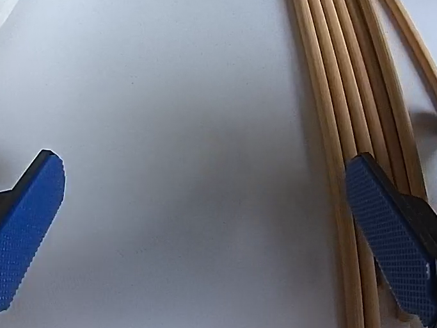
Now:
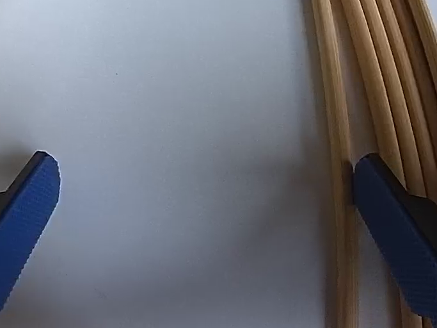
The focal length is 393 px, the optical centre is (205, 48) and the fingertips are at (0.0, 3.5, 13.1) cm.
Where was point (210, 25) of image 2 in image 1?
[208, 44]
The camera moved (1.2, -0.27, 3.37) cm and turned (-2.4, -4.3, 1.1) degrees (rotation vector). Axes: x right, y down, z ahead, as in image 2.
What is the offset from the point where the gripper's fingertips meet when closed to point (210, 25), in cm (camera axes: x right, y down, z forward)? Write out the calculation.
Match in image 1: (208, 44)
Lens distortion: small
With the camera's turn undone = (208, 44) rotated by (2.4, 4.3, -1.1) degrees = (237, 27)
Parallax in x = 237 - 210 = 27 px
Pixels from centre = 237 - 205 = 32 px
Depth = (focal length * move right - pixels from centre * move ahead) / parallax = (393 * 1.2 - 32 * 3.37) / 27 = (471.6 - 107.84) / 27 = 363.76 / 27 = 13.5 cm
Right of the camera = (x - centre x) * depth / focal length = (210 - 205) * 13.5 / 393 = 0.2 cm
Down from the camera = (y - centre y) * depth / focal length = (25 - 48) * 13.5 / 393 = -0.8 cm
From the fingertips = (right, down, depth) - fingertips = (0.2, -0.8, 13.5) - (0.0, 3.5, 13.1) = (0.2, -4.3, 0.4) cm
Between the fingers? no
